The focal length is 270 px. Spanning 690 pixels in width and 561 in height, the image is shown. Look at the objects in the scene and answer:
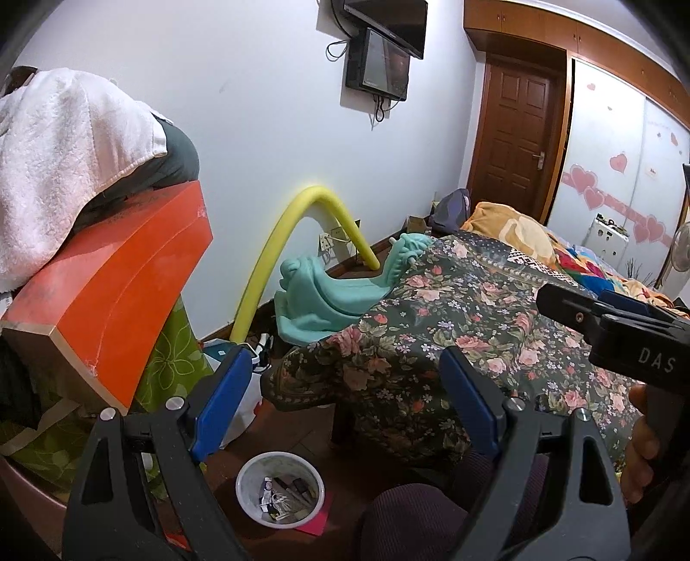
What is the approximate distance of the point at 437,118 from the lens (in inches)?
66.24

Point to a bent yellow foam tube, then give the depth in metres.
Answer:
(267, 254), 0.931 metres

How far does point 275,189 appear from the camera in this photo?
34.55 inches

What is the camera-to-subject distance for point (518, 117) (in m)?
2.003

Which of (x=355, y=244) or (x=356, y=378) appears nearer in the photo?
(x=356, y=378)

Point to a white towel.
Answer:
[65, 160]

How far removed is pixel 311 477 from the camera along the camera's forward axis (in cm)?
46.9

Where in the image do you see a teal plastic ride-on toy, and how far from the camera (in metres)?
(319, 294), 0.890 metres

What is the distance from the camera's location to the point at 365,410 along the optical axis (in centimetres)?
42.6

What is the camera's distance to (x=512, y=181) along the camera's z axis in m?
2.374

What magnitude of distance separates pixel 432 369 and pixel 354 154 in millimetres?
1057

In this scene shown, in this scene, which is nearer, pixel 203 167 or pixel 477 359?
pixel 477 359

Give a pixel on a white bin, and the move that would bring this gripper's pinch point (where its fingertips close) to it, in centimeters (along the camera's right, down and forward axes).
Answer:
(280, 490), offset (-16.7, 51.8, 38.0)

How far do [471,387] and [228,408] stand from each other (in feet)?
0.305

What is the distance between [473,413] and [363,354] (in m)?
0.333

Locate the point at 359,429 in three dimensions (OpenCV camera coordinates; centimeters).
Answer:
(2.9, 30.4, 47.0)

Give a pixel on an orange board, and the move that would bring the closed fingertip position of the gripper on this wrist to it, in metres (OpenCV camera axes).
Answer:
(121, 298), offset (-0.169, -0.019, 0.016)

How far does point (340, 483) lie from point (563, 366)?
63.4cm

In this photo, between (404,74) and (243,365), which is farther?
(404,74)

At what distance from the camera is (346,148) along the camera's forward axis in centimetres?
107.7

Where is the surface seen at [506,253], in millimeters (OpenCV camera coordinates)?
(487, -76, 693)

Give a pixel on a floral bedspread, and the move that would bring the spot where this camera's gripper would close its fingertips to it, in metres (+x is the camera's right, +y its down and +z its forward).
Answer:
(475, 328), offset (0.244, 0.060, 0.319)

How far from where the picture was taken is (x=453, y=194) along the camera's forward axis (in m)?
2.104
